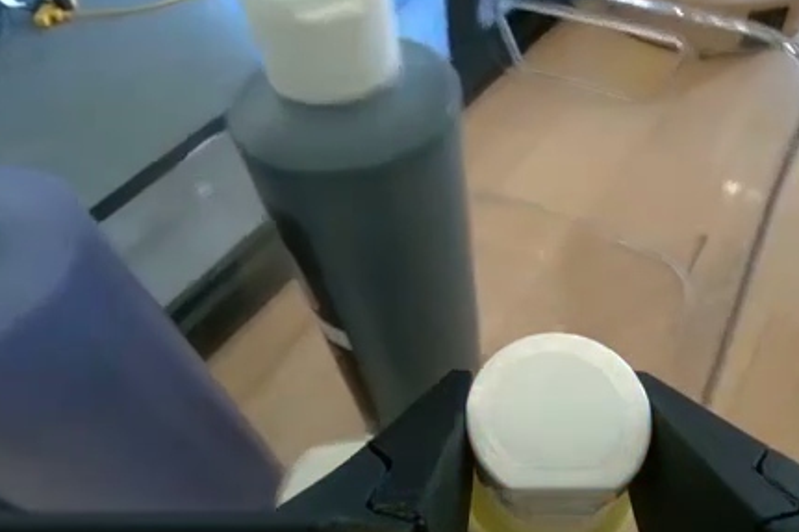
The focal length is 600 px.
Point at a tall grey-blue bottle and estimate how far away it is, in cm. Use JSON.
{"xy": [345, 110], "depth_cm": 11.6}
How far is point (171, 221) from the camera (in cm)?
28.4
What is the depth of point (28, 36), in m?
2.04
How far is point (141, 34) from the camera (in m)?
2.03
